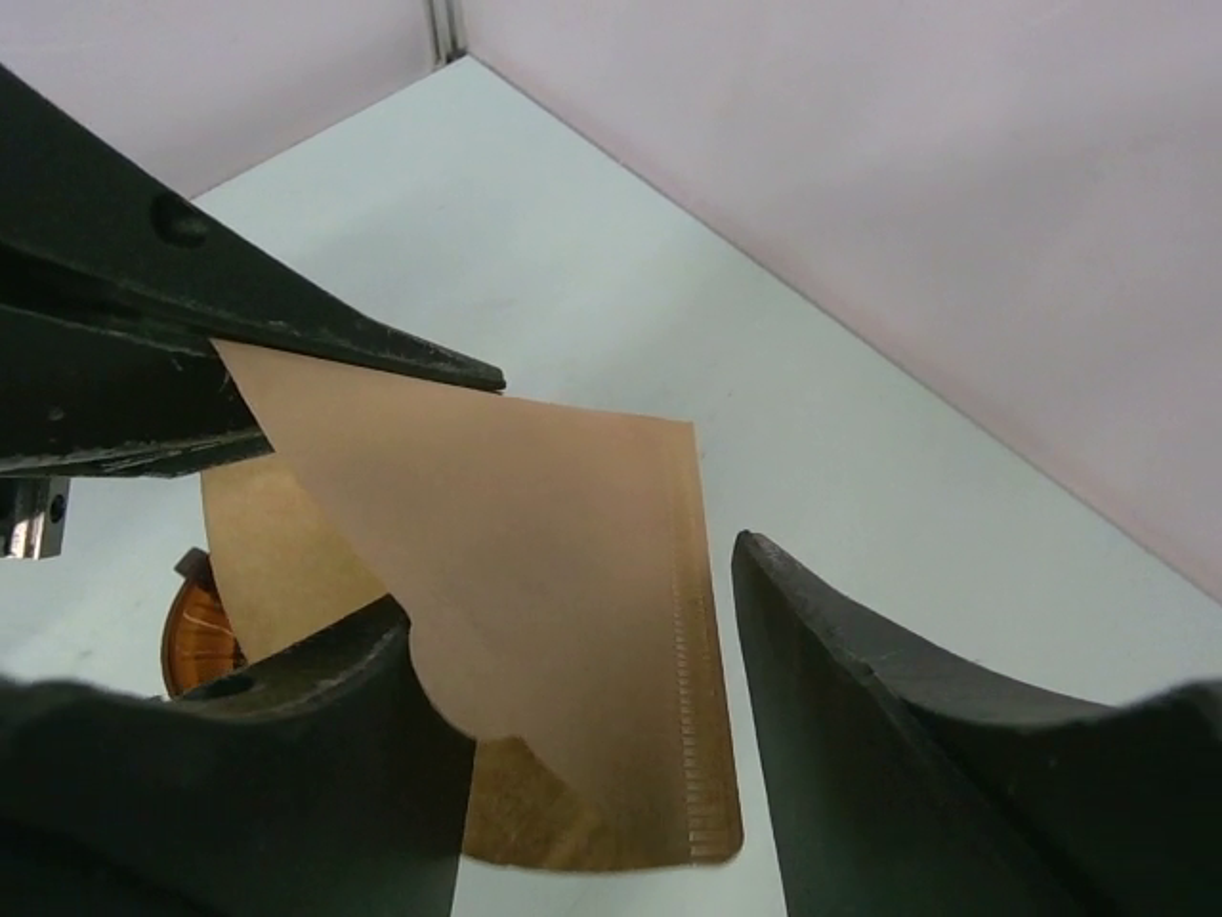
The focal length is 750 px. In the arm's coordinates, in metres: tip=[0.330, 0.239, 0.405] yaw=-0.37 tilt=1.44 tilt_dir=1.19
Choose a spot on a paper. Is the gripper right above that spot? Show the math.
Paper: pixel (531, 530)
Where the gripper would land: (613, 547)
Error right in the picture ≈ -0.016 m
Error up in the picture ≈ -0.001 m
Picture right, in the arm's axes = (cos(yaw), sin(yaw)) = (cos(-0.37), sin(-0.37)) = (0.932, -0.362)
Picture up, in the arm's axes = (-sin(yaw), cos(yaw)) = (0.362, 0.932)
Move = error right · picture right + error up · picture up = -0.016 · (0.932, -0.362) + (-0.001) · (0.362, 0.932) = (-0.015, 0.005) m
New position = tip + move = (0.330, 0.239) + (-0.015, 0.005) = (0.315, 0.244) m
Distance to move = √((-0.015)² + 0.005²) = 0.016 m
Lined up (within 0.02 m)? 0.016 < 0.02, so yes
